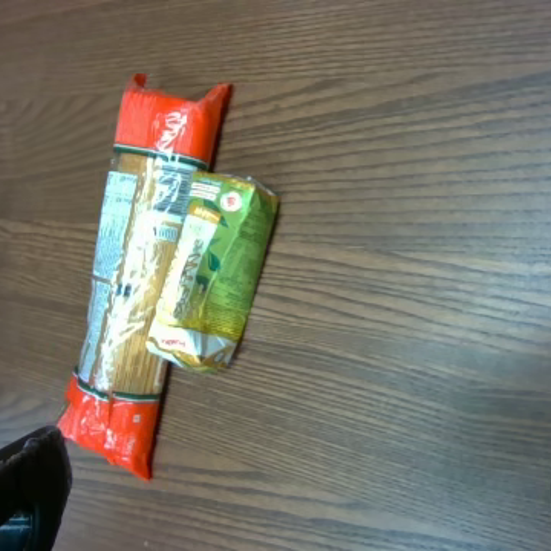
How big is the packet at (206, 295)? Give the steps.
Actual span ≈ 13.0 cm
Endpoints: (186, 366), (240, 179)
Apparent span = √((240 - 186)² + (366 - 179)²) = 195 px
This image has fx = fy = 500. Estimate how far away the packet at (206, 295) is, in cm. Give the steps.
Depth = focal length × actual span / apparent span = 500 × 13.0 / 195 = 33.3 cm
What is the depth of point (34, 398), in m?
0.452
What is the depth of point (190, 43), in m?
0.414
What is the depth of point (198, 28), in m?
0.412
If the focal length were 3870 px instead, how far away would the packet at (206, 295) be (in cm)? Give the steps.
Depth = focal length × actual span / apparent span = 3870 × 13.0 / 195 = 258.0 cm
